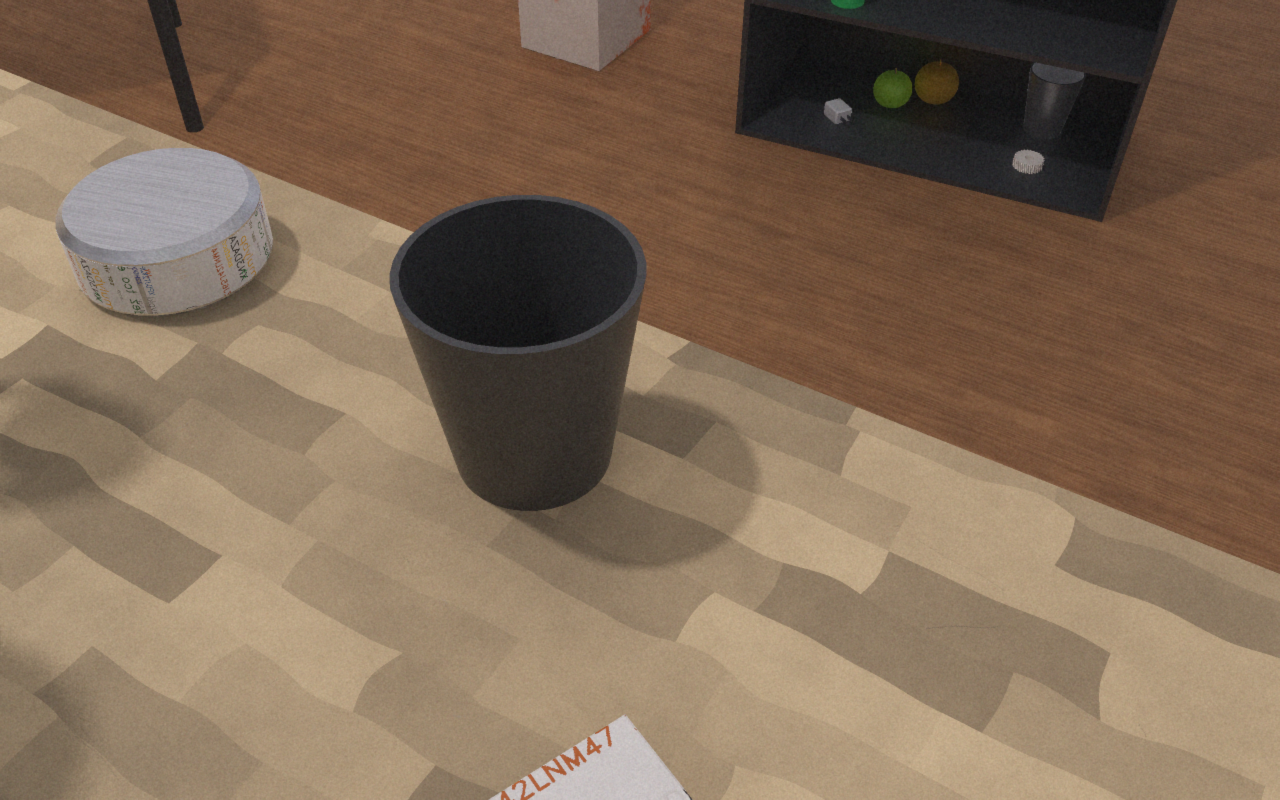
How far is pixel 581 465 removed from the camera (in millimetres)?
419

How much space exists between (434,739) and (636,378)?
0.174 metres

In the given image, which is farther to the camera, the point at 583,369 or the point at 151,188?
the point at 151,188

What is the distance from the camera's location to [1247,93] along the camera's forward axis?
202.9 cm

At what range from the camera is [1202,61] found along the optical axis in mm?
2108

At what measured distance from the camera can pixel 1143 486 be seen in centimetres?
138.6

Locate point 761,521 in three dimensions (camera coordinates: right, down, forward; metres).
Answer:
(0.044, 0.044, 0.428)

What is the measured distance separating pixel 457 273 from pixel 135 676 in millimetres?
171

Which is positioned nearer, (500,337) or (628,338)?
(628,338)

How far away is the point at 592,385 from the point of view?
0.386 meters

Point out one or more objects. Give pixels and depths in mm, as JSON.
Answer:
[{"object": "can", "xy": [165, 231], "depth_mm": 492}]

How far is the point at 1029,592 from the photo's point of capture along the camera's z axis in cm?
40.6

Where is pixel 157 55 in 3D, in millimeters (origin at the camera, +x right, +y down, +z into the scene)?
(-857, -612, 2104)

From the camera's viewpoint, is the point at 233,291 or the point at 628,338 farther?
the point at 233,291

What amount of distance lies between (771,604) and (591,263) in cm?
13.5

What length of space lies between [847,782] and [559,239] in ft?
0.679

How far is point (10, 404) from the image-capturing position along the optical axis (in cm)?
46.8

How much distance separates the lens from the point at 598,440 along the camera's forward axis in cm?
41.6
